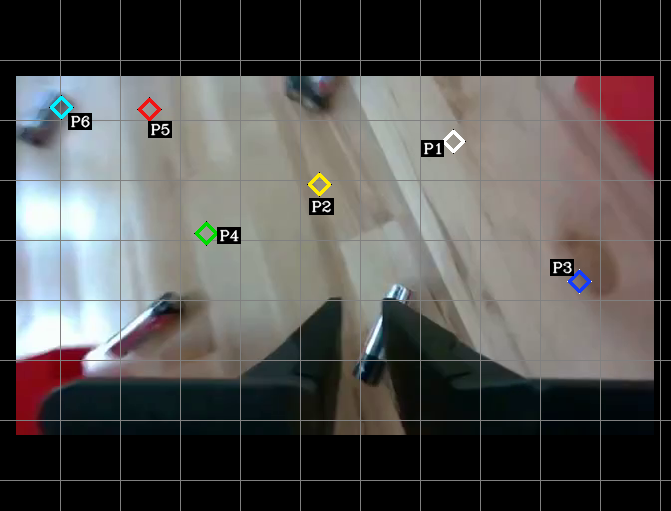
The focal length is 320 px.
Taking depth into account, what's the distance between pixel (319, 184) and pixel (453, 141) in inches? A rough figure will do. 3
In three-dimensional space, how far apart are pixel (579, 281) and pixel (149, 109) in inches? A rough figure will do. 12
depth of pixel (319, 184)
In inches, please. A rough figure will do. 8
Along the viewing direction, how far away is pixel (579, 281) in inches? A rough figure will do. 6
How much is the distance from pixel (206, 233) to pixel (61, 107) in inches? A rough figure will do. 7
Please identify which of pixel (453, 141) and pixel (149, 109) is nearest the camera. pixel (453, 141)
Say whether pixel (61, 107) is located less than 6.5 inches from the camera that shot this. no
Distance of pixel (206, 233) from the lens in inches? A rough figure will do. 8
